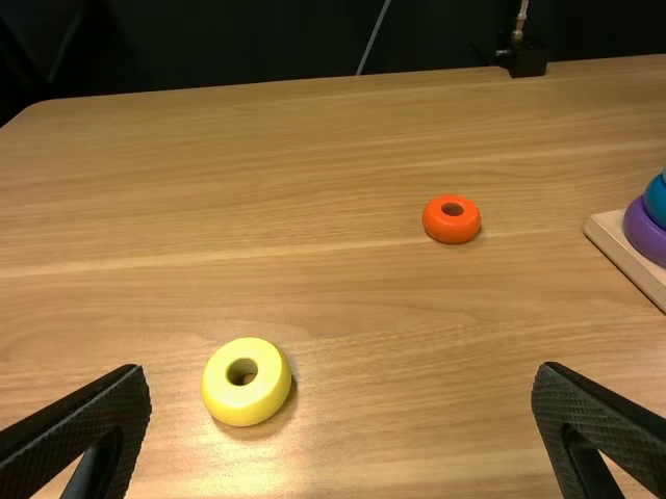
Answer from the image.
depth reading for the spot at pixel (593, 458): 6.6 cm
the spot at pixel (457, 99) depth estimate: 49.7 cm
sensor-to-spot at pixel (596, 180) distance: 35.9 cm
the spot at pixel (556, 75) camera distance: 53.8 cm
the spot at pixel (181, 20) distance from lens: 57.7 cm
